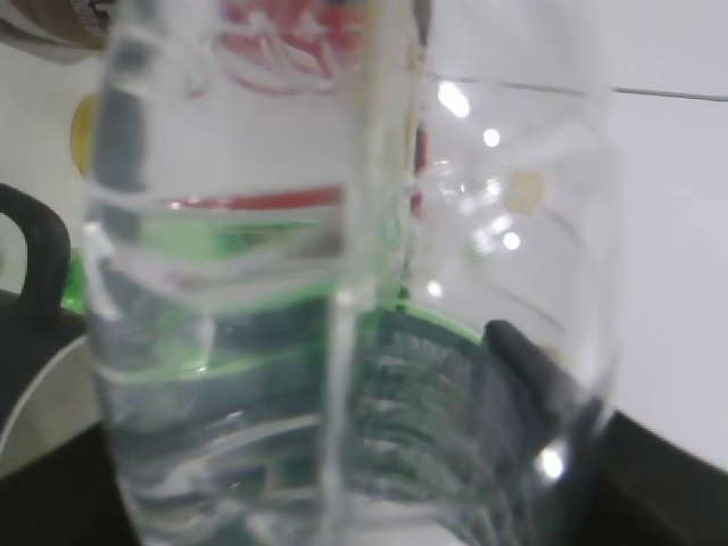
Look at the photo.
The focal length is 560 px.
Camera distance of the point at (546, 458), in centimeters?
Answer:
8.7 cm
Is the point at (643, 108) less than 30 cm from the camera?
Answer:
no
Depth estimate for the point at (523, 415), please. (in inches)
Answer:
3.8 in
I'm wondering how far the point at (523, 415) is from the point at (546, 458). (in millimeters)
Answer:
10 mm
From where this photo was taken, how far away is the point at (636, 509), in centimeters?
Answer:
6.0 cm
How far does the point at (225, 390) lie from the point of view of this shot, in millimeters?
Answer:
109 mm
